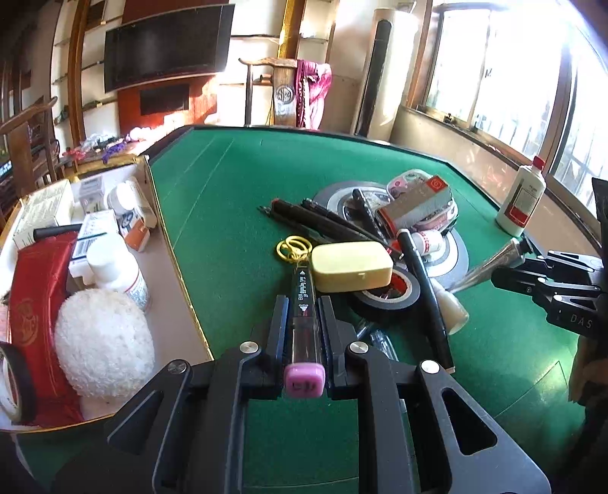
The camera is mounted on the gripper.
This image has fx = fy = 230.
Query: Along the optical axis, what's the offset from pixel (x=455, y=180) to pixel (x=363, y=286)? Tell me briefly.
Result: I'd say -36.6 cm.
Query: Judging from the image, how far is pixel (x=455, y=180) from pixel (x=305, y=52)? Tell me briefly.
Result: Just about 179.9 cm.
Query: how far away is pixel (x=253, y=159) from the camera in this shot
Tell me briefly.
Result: Depth: 39.6 cm.
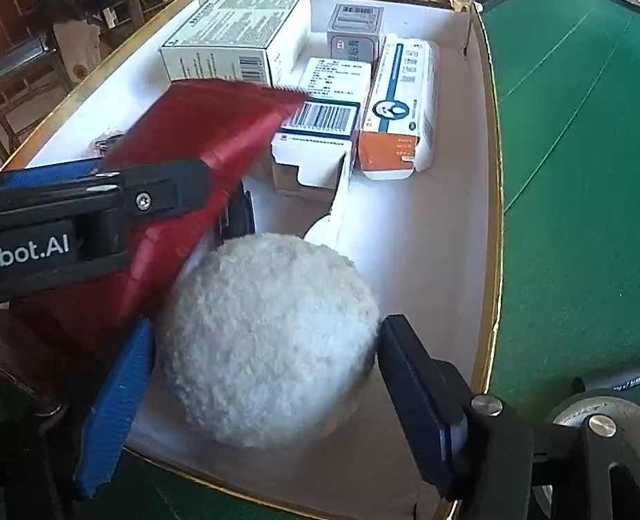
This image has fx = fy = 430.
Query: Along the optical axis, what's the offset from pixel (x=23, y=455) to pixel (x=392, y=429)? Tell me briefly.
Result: I'd say 8.2 cm.
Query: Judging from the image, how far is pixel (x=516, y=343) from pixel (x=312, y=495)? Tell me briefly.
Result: Just about 9.8 cm.
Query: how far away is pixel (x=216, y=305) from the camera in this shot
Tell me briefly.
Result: Depth: 10.3 cm.
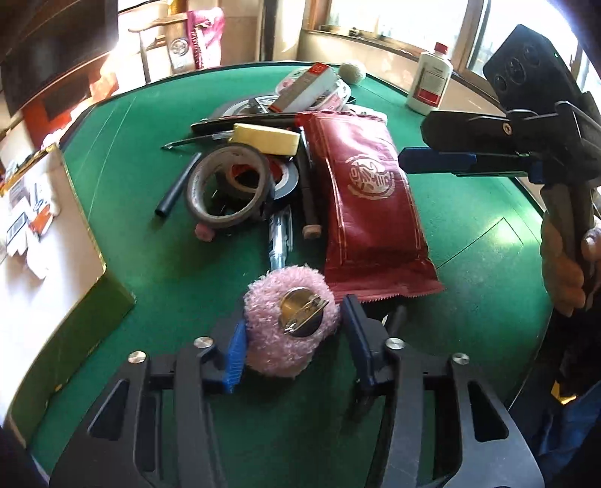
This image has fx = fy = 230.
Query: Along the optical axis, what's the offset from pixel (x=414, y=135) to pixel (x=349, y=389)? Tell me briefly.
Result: I'd say -20.1 cm.
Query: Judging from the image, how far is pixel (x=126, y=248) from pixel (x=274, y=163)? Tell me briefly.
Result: Just about 13.5 cm.
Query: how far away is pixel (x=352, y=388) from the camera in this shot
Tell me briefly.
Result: Depth: 10.8 cm.
